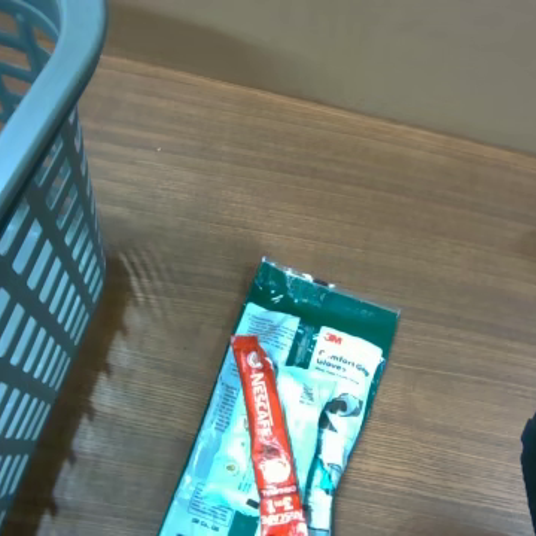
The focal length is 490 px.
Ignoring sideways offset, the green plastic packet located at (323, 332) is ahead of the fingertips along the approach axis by 12 inches.
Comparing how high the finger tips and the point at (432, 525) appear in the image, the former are higher.
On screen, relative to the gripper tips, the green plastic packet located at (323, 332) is higher.
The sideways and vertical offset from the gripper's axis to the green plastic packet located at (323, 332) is 2 inches right and 7 inches down.
